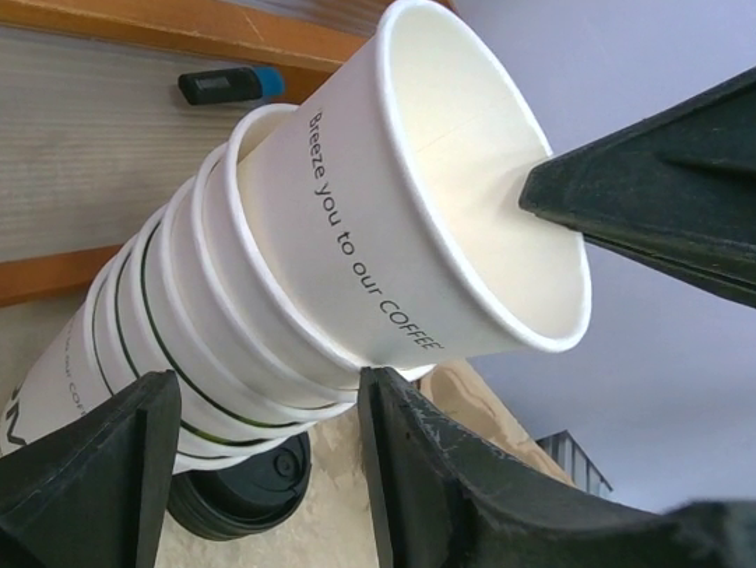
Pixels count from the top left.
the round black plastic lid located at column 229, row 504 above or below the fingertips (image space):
Below.
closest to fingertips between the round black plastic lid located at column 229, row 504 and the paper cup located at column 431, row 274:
The paper cup.
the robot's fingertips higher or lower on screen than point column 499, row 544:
Higher.
